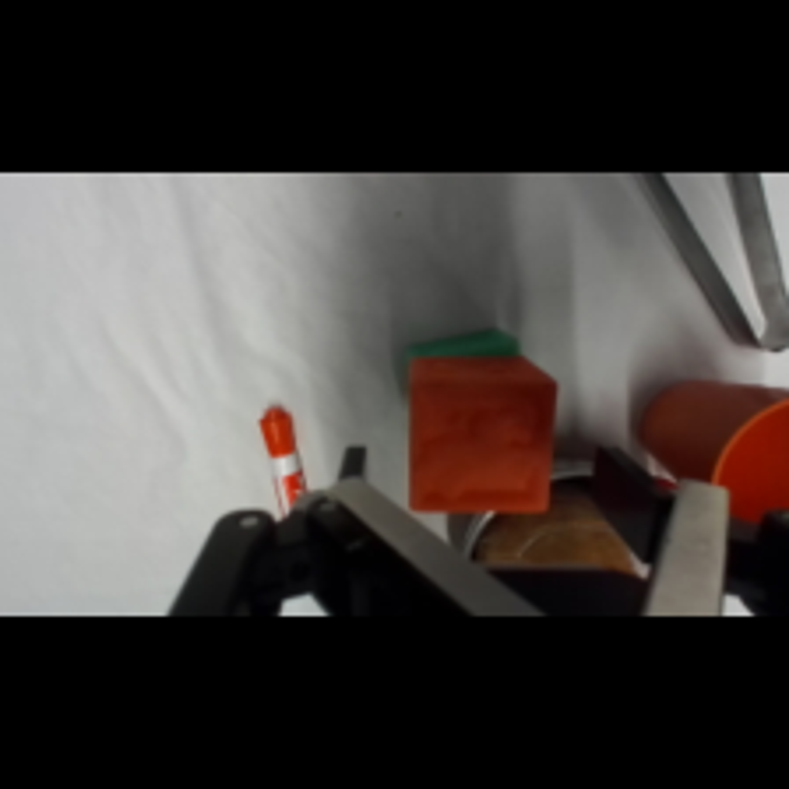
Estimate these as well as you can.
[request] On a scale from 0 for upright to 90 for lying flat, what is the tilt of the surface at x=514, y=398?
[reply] 87 deg
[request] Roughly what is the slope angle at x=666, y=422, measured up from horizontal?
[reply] 84 deg
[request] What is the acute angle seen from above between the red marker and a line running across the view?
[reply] 81 deg
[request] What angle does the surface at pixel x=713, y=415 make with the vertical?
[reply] 8 deg
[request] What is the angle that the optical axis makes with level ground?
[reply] 77 deg
